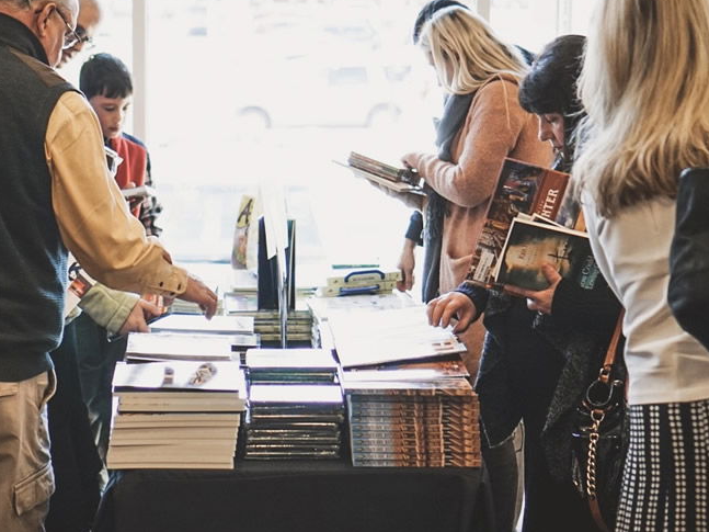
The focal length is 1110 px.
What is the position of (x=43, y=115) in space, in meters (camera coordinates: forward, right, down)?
(1.92, -0.55, -0.26)

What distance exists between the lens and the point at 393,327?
244cm

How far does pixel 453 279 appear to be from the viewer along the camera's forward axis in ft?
9.99

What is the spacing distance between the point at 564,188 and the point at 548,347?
0.32 m

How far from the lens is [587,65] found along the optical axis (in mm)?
1720

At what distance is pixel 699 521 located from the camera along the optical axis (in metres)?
1.58

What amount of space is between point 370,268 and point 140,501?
1225mm

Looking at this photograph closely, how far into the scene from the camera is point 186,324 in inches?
102

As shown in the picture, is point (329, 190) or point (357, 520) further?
point (329, 190)

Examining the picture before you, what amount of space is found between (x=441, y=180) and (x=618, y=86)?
1.38 meters

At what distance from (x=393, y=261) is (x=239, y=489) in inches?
94.2

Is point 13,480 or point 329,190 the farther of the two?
point 329,190

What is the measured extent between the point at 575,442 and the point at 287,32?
8.79 ft

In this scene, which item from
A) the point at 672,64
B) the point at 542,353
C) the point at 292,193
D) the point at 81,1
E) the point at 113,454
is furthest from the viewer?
the point at 292,193

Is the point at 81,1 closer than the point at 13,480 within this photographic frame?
No

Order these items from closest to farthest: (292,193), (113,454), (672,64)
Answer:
(672,64), (113,454), (292,193)

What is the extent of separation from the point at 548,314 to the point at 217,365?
24.8 inches

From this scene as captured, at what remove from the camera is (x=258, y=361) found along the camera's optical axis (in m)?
2.20

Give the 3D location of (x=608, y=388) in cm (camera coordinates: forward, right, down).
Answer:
(187, 42, 20)

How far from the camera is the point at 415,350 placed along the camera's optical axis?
2.23 metres

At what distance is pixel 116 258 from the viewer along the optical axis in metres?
2.01

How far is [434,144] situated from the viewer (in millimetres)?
3193

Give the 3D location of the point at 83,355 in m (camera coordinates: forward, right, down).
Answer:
(2.66, -0.66, 0.22)
